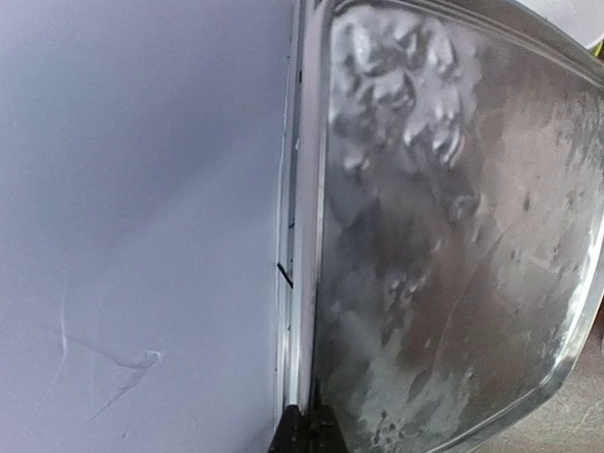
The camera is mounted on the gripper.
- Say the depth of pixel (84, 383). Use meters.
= 0.188
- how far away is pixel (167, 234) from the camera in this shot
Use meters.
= 0.255
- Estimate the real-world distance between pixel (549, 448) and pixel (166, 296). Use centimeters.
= 35.5
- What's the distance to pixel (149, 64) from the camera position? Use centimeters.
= 22.9
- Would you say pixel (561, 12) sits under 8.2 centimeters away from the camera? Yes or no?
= No
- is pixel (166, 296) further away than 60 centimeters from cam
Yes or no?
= No
